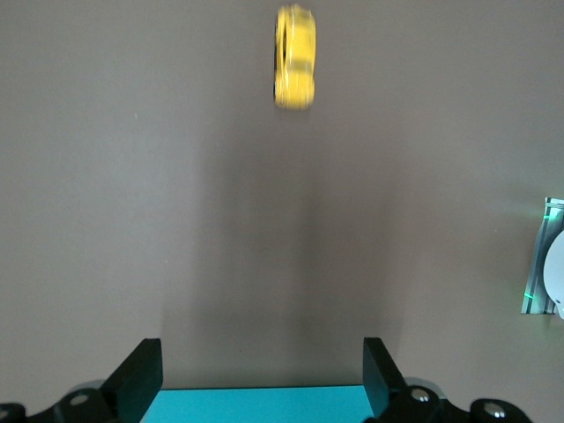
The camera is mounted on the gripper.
Measured from the camera, the farther of the spot at pixel 382,218 and the spot at pixel 305,25 is the spot at pixel 382,218.
The z-distance from the camera to the tray seen at 259,404 is 417 mm.
The spot at pixel 401,393 is at a depth of 107 mm.
Depth-wise, of the spot at pixel 546,55 and the spot at pixel 58,377, the nearer is the spot at pixel 58,377.
In the comparison between the spot at pixel 143,114 and the spot at pixel 547,54, the closer to the camera is the spot at pixel 143,114.
